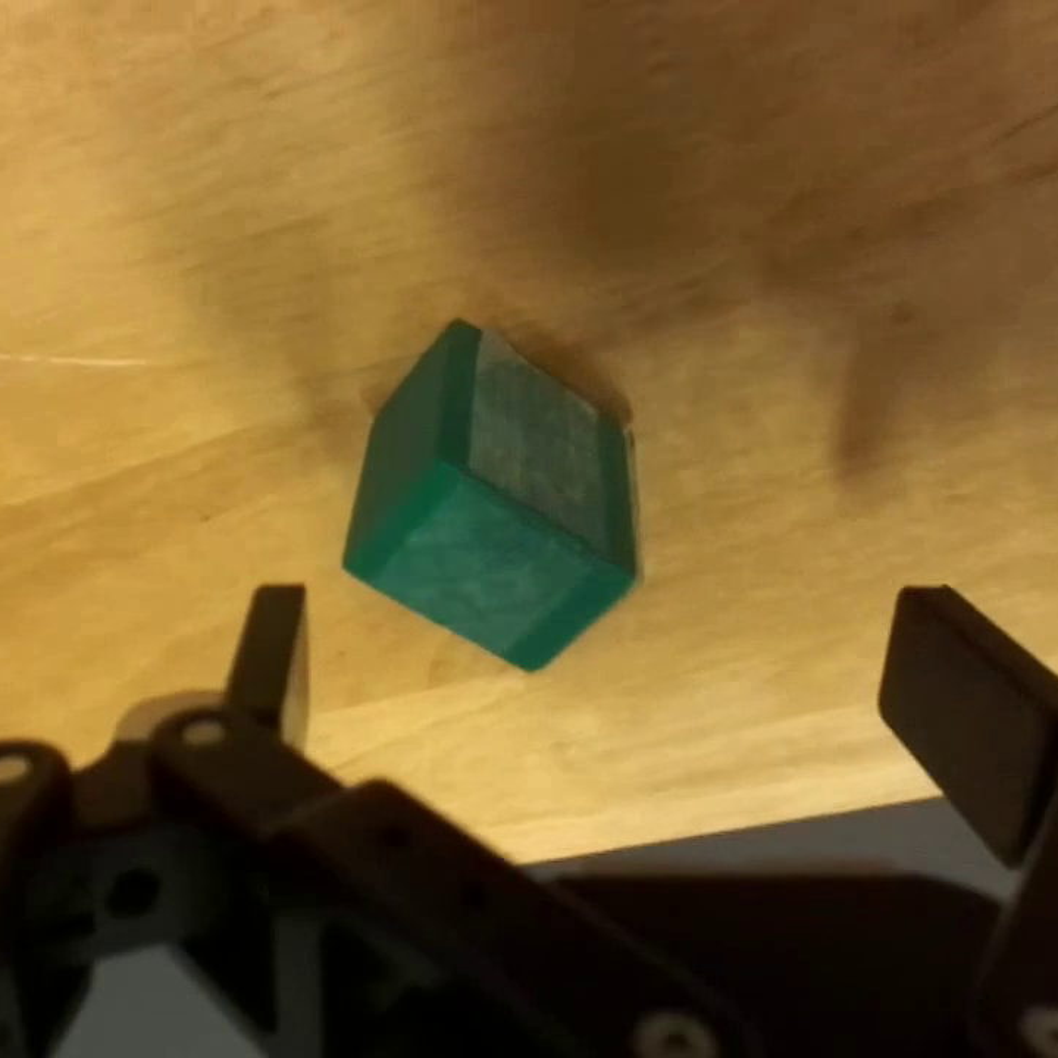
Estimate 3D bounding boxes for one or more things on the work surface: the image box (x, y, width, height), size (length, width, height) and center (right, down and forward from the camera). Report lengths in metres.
green cube block: [344, 320, 294, 350]; [0.038, 0.027, 0.042]; [-0.006, -0.009, 0.174] m

